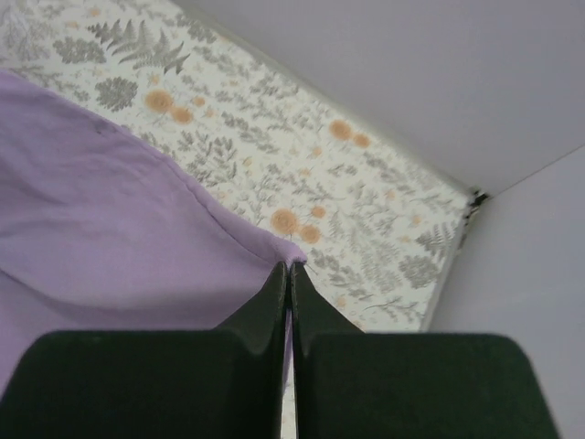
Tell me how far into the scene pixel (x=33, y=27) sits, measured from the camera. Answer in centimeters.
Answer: Somewhere near 52.5 cm.
